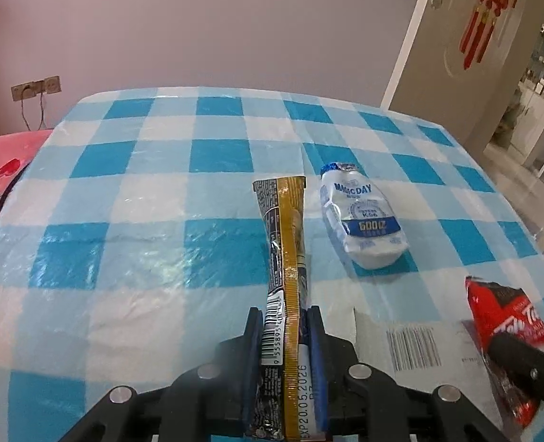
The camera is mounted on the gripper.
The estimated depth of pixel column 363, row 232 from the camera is 19.0 centimetres.
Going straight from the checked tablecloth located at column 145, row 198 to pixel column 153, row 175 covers 2.7 centimetres.
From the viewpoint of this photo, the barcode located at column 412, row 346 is 13.2 centimetres away.
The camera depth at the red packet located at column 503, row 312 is 13.4 centimetres.
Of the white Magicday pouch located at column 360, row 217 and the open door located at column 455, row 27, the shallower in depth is the white Magicday pouch.
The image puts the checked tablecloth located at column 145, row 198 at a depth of 21.0 centimetres.
